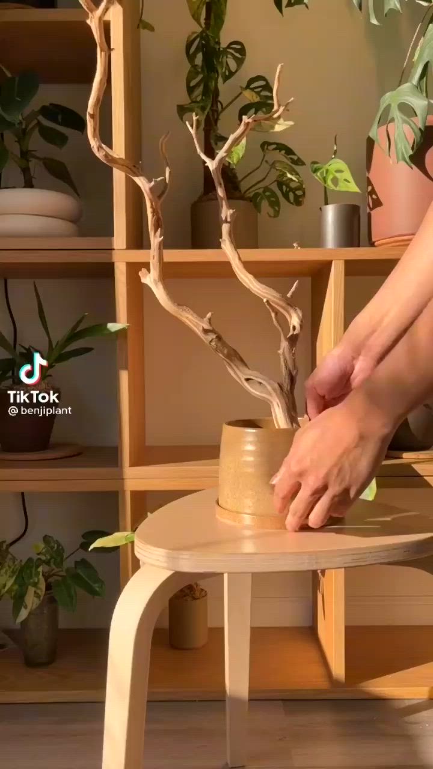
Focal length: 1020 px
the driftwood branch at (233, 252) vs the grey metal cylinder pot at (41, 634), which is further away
The grey metal cylinder pot is farther.

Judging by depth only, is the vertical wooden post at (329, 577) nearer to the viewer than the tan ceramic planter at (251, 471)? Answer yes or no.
No

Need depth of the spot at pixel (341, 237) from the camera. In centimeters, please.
About 171.6 cm.

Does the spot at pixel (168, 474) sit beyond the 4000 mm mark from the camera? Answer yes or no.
No

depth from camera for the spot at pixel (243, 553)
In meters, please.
Depth: 1.190 m.

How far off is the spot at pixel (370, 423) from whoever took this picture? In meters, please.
Around 1.167 m.

